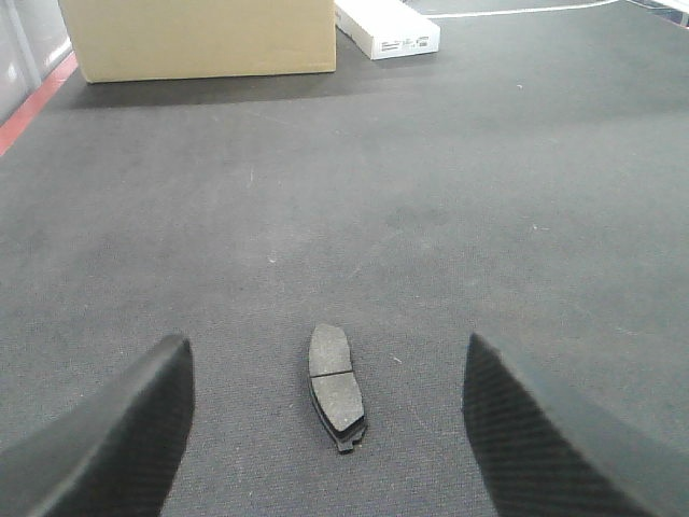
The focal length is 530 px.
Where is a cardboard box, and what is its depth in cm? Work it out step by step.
Position in the image: (125, 40)
Edges: (72, 40), (334, 40)
Apparent size = 334 - 72 = 262 px
Actual size ≈ 44.3 cm
Distance from the camera = focal length · actual size / apparent size = 530 · 44.3 / 262 = 89.6 cm
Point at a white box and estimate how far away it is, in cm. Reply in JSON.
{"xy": [385, 27], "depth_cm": 103.0}
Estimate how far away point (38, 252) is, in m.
0.549
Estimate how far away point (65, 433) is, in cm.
7.8
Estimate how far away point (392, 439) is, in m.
0.366
